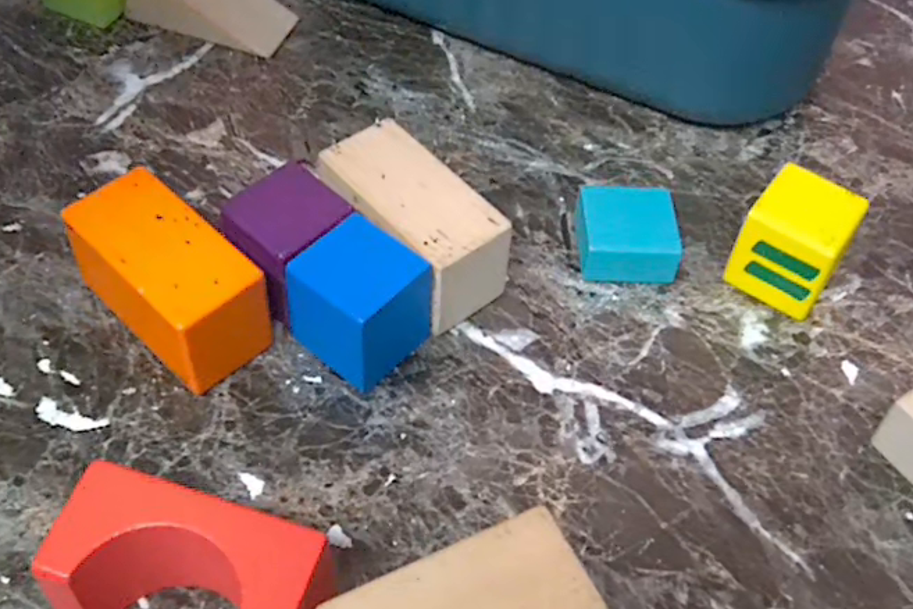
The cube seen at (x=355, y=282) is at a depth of 0.26 metres.
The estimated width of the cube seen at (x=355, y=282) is 0.04 metres.
